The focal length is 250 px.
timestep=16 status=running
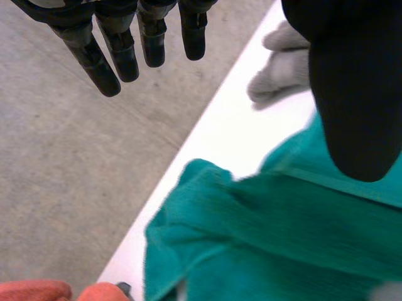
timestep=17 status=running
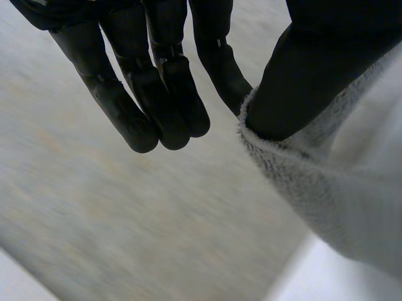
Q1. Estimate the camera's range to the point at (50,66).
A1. 49.9 centimeters

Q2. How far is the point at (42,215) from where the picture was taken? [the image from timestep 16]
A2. 52.7 centimeters

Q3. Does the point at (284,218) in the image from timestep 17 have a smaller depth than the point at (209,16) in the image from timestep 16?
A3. yes

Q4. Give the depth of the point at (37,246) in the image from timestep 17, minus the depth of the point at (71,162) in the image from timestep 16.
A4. -7.6 centimeters

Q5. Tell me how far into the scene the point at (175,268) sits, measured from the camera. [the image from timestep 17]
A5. 51.3 centimeters

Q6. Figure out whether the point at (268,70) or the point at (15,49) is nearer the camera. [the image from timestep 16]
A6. the point at (268,70)

